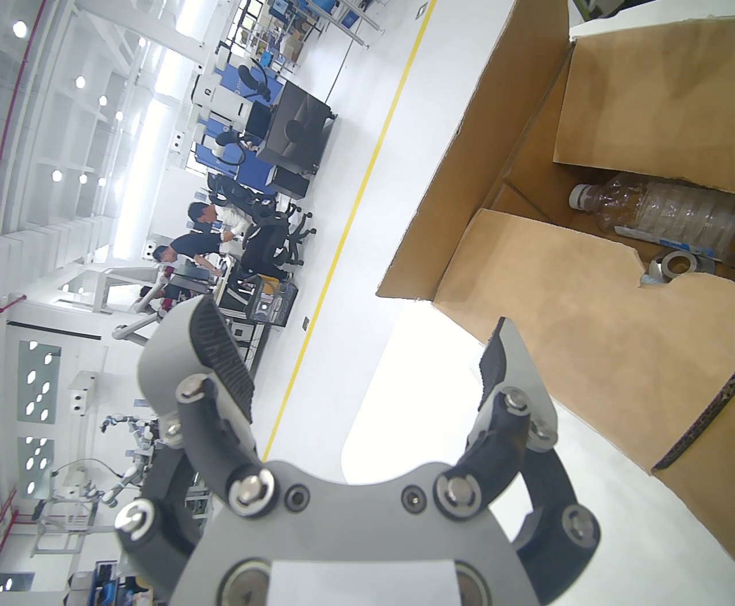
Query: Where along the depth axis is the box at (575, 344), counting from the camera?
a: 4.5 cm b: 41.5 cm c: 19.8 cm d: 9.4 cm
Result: c
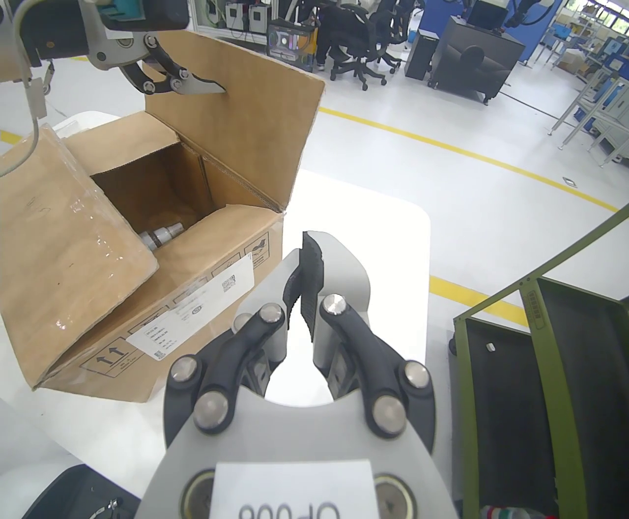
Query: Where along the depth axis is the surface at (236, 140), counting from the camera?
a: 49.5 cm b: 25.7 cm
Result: b
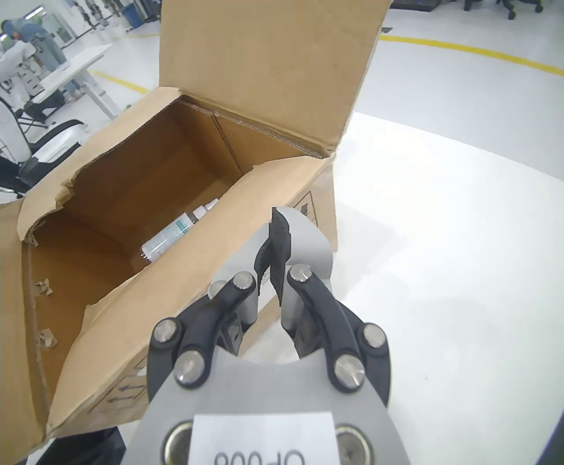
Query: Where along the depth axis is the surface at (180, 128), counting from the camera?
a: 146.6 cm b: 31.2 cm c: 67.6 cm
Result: b
